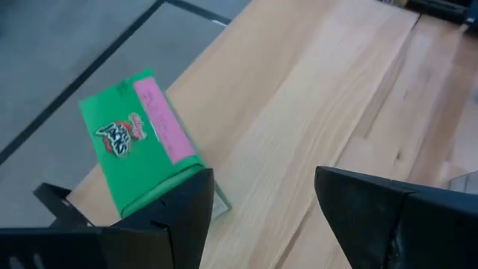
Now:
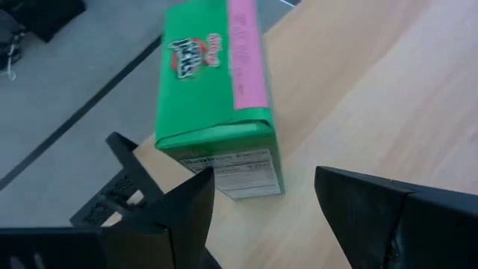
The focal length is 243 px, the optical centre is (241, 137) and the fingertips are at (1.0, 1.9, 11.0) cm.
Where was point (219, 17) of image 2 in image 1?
[131, 98]
